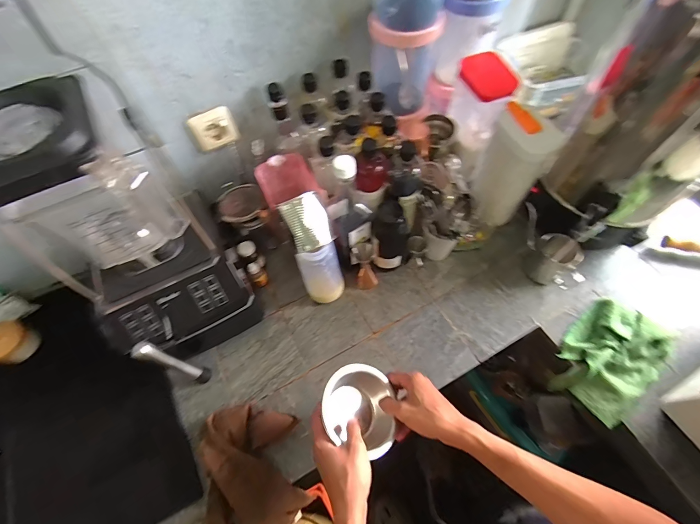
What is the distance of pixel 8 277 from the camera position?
69.3 cm

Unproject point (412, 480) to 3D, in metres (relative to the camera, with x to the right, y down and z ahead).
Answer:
(0.249, 0.876, 1.321)

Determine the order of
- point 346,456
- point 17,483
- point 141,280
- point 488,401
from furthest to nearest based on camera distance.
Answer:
point 488,401, point 17,483, point 141,280, point 346,456

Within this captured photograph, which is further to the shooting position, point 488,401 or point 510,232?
point 488,401

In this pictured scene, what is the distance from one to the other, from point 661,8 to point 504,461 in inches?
26.53

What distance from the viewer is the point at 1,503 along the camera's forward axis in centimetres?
58.3

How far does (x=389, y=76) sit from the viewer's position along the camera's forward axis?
0.707m

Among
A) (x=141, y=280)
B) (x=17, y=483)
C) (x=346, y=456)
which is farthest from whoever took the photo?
(x=17, y=483)

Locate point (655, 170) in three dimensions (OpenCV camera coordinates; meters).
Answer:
(0.726, -0.217, 0.785)

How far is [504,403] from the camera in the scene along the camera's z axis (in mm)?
1114

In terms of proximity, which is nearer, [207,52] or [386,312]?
[207,52]

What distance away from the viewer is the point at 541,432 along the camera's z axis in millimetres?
969

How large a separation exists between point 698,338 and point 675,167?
39.2cm

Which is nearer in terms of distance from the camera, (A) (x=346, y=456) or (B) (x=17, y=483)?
(A) (x=346, y=456)

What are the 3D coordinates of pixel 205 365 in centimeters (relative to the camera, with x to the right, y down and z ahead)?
(-29.2, 21.0, 66.9)

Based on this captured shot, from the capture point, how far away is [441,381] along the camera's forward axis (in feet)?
2.099

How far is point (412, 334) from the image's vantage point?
2.212 feet

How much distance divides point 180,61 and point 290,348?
550mm

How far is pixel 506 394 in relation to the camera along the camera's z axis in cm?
110.7

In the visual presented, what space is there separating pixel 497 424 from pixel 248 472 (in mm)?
922

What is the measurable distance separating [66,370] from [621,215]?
4.407 ft

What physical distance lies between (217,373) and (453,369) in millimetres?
469

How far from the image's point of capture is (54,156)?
337 millimetres
